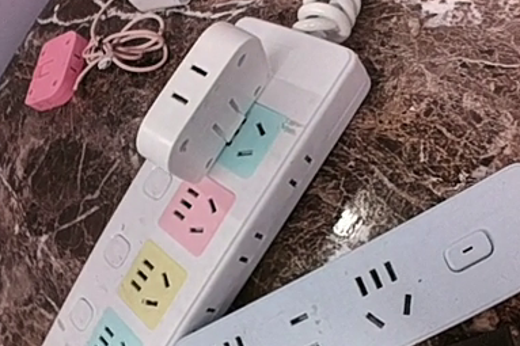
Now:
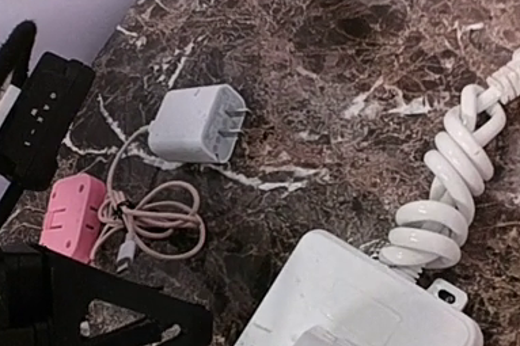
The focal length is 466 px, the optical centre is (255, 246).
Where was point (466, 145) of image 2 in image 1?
out of view
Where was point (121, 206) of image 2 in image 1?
[102, 40]
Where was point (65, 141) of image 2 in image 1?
[52, 20]
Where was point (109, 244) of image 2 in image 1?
[89, 79]
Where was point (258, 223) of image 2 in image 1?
hidden
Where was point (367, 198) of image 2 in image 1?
[289, 11]
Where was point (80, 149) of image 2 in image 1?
[66, 22]
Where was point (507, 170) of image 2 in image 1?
out of view
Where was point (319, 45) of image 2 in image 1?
out of view
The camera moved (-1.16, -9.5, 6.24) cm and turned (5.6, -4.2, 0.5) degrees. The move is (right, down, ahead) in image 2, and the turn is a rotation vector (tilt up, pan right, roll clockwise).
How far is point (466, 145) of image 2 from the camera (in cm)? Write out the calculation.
Same point in image 1: out of view, so can't triangulate
Estimated depth ≈ 15.4 cm
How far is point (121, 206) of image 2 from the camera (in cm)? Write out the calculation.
Same point in image 1: (102, 40)
Lens distortion: too large to triangulate
Estimated depth ≈ 25.8 cm
